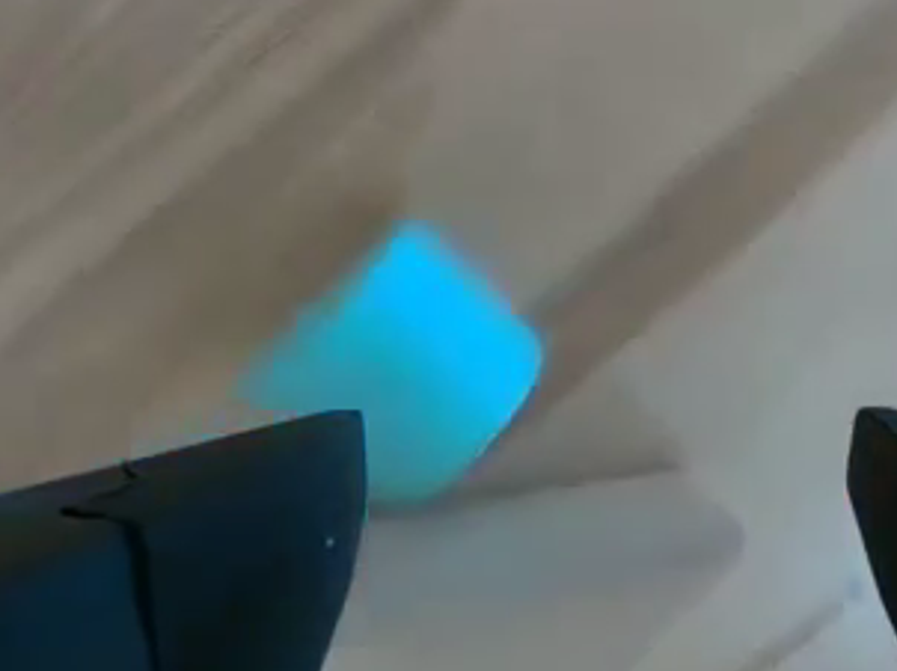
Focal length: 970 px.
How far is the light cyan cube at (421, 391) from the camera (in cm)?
14.8
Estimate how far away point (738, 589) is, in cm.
18.3
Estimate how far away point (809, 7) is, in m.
0.151
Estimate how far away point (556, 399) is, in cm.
16.4
